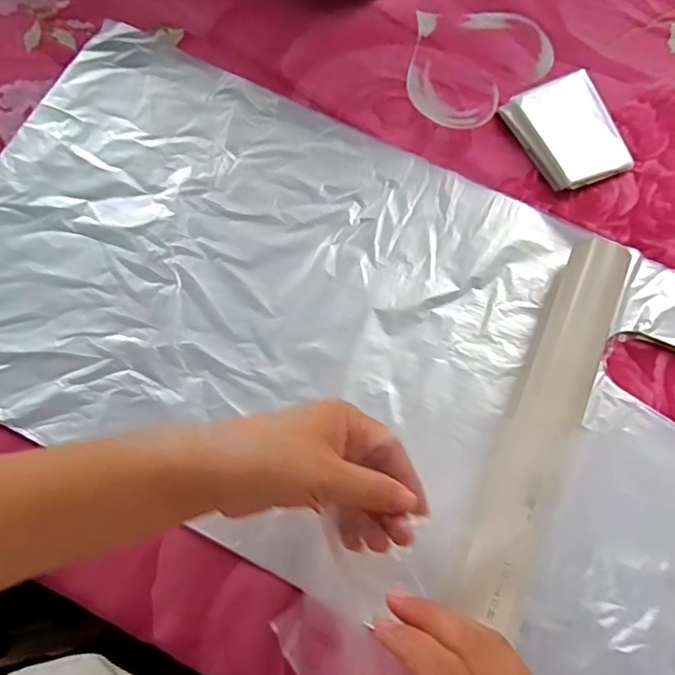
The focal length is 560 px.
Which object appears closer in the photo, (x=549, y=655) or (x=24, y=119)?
(x=549, y=655)

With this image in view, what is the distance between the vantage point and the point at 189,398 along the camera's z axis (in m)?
0.38

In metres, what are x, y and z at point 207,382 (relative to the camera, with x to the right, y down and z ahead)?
(-0.088, 0.031, 0.384)

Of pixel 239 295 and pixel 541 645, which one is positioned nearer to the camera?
pixel 541 645

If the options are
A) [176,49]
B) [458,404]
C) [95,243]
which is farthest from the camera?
[176,49]

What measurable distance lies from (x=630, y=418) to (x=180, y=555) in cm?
30.6

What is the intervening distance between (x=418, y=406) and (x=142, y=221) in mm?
239

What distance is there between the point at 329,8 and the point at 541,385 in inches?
13.86

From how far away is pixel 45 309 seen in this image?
397 mm

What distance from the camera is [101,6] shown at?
471 mm

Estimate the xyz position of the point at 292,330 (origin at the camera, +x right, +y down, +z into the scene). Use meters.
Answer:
(-0.032, -0.005, 0.398)

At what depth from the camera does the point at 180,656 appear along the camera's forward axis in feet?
1.10

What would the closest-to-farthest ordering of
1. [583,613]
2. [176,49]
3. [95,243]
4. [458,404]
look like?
[583,613], [458,404], [95,243], [176,49]

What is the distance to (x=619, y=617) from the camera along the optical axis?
304 millimetres

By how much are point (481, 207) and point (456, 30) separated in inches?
6.53

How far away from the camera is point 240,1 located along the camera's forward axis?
477 millimetres

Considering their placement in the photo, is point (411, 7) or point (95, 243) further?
point (411, 7)

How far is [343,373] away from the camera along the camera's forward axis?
0.39m

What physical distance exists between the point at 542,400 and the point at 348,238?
0.583 ft

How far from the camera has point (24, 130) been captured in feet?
1.44

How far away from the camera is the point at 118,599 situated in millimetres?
346

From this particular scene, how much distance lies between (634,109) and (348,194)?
0.24 metres

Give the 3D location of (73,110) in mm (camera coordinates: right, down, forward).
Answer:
(-204, -176, 446)
